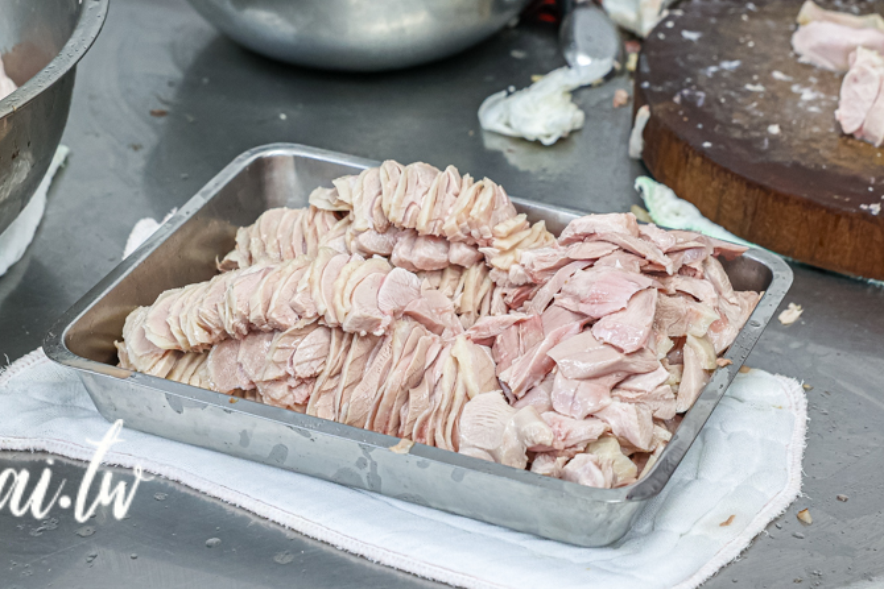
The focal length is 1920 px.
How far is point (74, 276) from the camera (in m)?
1.170
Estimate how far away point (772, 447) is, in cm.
103.5
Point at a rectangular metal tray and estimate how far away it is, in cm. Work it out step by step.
Position in the image: (345, 440)
Endpoints: (70, 308), (682, 456)
Size in pixels = √((682 − 70)² + (456 − 308)²) = 630 px
True size ≈ 32.6 cm
Distance = focal length × true size / size in pixels = 1920 × 32.6 / 630 = 99.4 cm
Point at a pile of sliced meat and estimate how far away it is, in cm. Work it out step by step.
Position in the image: (455, 320)
Endpoints: (139, 310), (730, 341)
Size in pixels = √((730 − 139)² + (341 − 310)²) = 592 px
True size ≈ 31.2 cm
Distance = focal length × true size / size in pixels = 1920 × 31.2 / 592 = 101.2 cm
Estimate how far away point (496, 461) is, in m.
0.961
